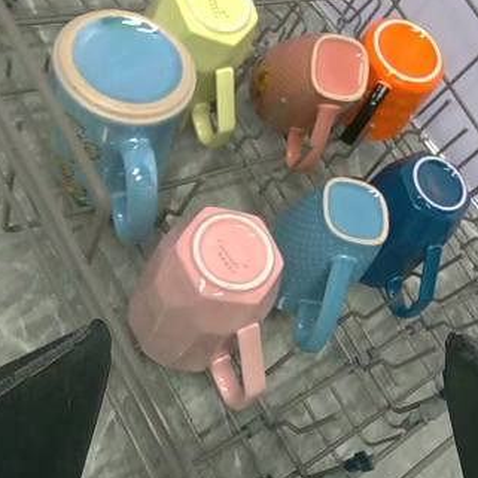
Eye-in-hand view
> Would you need to add to the orange mug at (405, 54)'s x-coordinate to reach the centre's x? Format: JSON
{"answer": "no"}
> Tearing strips off a print of this image starting at its top, which of the orange mug at (405, 54) or the dark blue mug at (422, 186) is torn away first? Format: JSON
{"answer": "the orange mug"}
> If this image were shown on a transparent display and viewed from its back, is the orange mug at (405, 54) to the right or left of the pink cup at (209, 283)? Format: JSON
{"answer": "left"}
> If every pixel's x is replaced by image width minus x, does the dark blue mug at (422, 186) then sit to the left or right of the pink cup? Format: JSON
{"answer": "left"}
